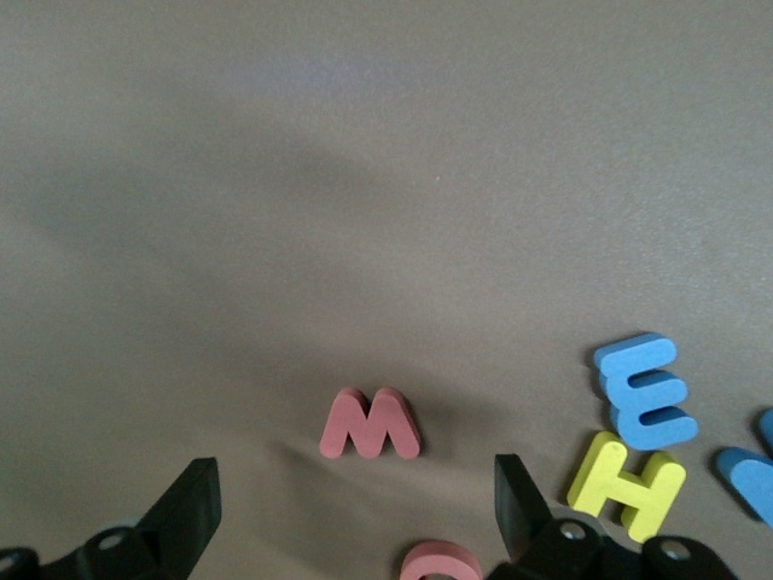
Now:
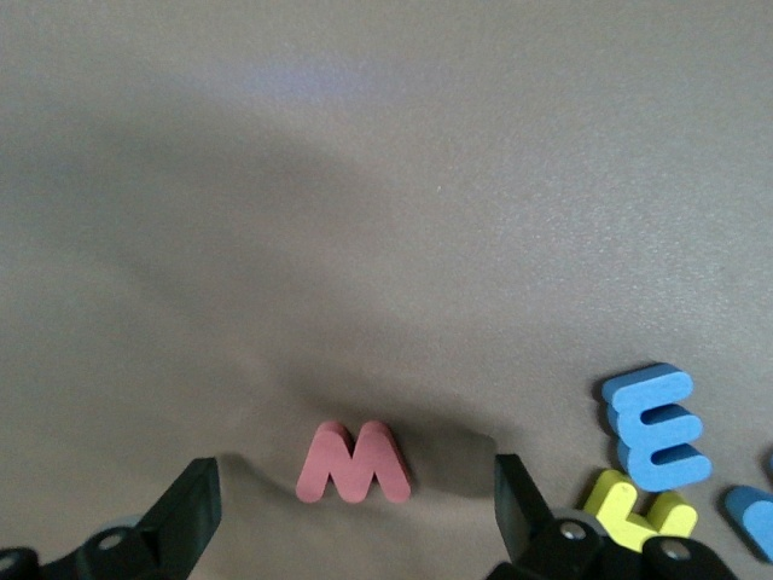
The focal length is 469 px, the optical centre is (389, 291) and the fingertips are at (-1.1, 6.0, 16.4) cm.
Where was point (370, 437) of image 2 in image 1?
[383, 402]
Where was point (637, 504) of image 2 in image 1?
[627, 462]
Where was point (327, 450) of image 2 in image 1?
[346, 412]
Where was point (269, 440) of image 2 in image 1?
[296, 404]
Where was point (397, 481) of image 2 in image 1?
[408, 441]
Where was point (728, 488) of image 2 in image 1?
[718, 449]
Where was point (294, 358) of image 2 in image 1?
[314, 333]
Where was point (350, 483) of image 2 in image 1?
[367, 442]
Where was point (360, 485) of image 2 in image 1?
[375, 443]
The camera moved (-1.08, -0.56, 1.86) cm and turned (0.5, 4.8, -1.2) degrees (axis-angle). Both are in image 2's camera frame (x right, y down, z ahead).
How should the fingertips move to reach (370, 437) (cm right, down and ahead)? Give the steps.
In image 1: (383, 402)
Lens distortion: small
Without the rotation = (383, 402) rotated by (-0.5, -4.8, 1.2) degrees = (341, 406)
Shift in y = 406 - 437 = -31 px
Pixels from centre = 406 - 291 = 115 px
Depth = (focal length · move down - pixels from centre · move ahead) / shift = (469 · (-0.56) - 115 · 1.86) / (-31) = (-262.64 - 213.9) / (-31) = -476.54 / (-31) = 15.4 cm
Right of the camera = (x - centre x) · depth / focal length = (370 - 389) · 15.4 / 469 = -0.6 cm
Down from the camera = (y - centre y) · depth / focal length = (437 - 291) · 15.4 / 469 = 4.8 cm
From the fingertips = (right, down, depth) - fingertips = (-0.6, 4.8, 15.4) - (-1.1, 6.0, 16.4) = (0.5, -1.2, -1.0) cm
If I closed now, would that point be between the fingertips? maybe
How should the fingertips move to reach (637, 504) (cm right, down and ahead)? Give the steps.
In image 1: (627, 462)
Lens distortion: small
Without the rotation = (627, 462) rotated by (-0.5, -4.8, 1.2) degrees = (577, 465)
Shift in x = 577 - 637 = -60 px
Pixels from centre = 577 - 389 = 188 px
Depth = (focal length · move right - pixels from centre · move ahead) / shift = (469 · (-1.08) - 188 · 1.86) / (-60) = (-506.52 - 349.68) / (-60) = -856.2 / (-60) = 14.3 cm
Right of the camera ≈ 7.7 cm
Down from the camera ≈ 6.6 cm
From the fingertips = (right, down, depth) - fingertips = (7.7, 6.6, 14.3) - (-1.1, 6.0, 16.4) = (8.8, 0.6, -2.1) cm
If I closed now, would that point be between the fingertips? no
